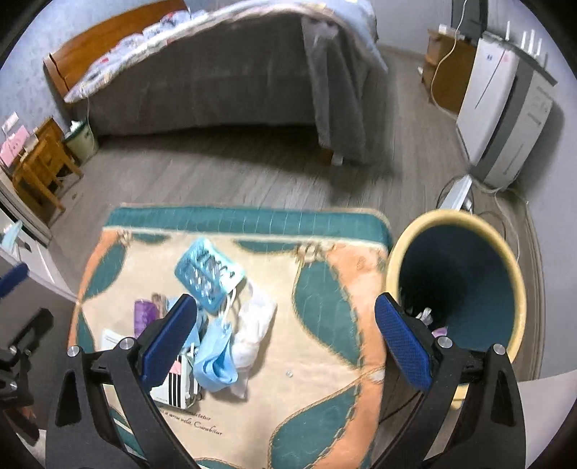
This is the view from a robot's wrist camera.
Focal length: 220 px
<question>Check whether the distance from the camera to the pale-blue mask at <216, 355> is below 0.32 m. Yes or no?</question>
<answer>yes</answer>
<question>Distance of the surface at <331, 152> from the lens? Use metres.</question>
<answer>It's about 0.662 m away.</answer>
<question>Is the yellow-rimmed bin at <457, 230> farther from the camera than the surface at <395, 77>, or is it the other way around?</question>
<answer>My answer is the surface at <395, 77>.</answer>
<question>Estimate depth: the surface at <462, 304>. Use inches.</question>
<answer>12.7 in.</answer>
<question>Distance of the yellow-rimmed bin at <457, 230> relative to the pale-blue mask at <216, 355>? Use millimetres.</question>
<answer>I'd say 362 mm.</answer>
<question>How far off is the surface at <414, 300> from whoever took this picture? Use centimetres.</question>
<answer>Depth: 38.6 cm.</answer>
